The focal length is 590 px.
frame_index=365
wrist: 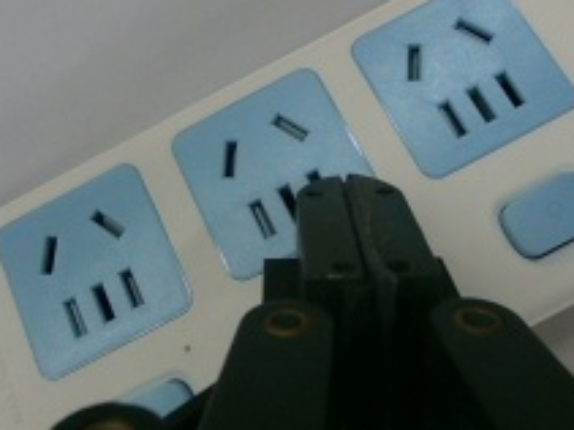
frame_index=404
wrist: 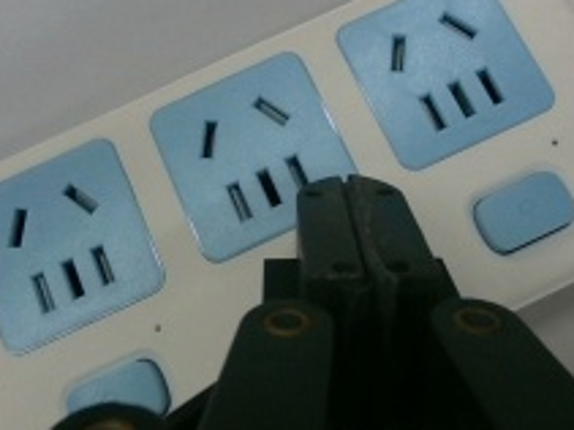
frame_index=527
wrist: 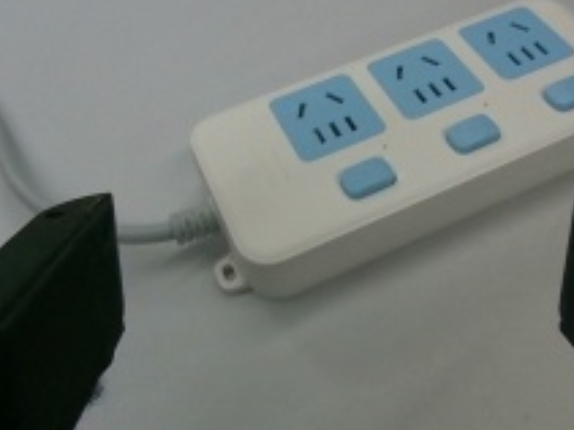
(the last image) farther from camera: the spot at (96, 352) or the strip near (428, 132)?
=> the strip near (428, 132)
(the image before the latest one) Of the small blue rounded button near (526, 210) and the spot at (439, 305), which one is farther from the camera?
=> the small blue rounded button near (526, 210)
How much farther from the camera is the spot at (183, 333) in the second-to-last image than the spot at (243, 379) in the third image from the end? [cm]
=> 5.2 cm
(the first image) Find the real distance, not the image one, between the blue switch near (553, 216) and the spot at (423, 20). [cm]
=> 4.9 cm
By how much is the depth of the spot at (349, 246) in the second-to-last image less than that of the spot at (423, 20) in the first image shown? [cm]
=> 4.1 cm
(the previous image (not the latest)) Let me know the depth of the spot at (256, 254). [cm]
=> 11.6 cm
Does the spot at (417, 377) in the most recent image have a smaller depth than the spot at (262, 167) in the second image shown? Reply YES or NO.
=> NO
